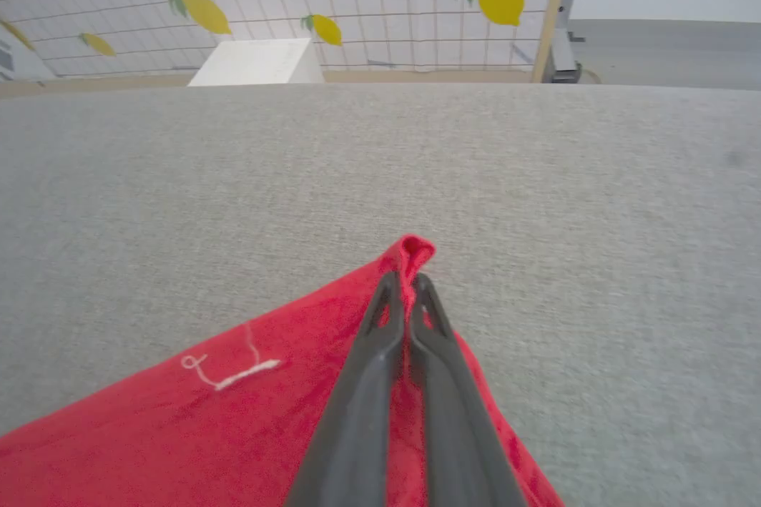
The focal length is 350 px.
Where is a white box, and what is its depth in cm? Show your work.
Location: (278, 61)
Opposite edges: (204, 63), (317, 60)
Apparent size = √((317 − 204)² + (63 − 60)²) = 113 px
Actual size ≈ 24.2 cm
Distance = focal length × actual size ÷ apparent size = 350 × 24.2 ÷ 113 = 75.0 cm
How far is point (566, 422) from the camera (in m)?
0.129
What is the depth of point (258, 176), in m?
0.217
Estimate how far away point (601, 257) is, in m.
0.163
